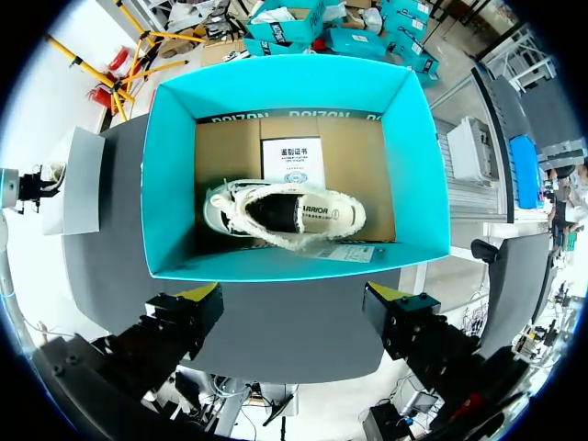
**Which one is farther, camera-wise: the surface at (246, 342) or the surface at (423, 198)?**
surface at (246, 342)

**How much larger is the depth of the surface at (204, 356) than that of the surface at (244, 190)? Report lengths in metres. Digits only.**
0.085

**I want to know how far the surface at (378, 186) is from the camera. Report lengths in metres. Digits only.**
0.341

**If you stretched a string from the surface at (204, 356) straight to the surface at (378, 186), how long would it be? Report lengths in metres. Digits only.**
0.553

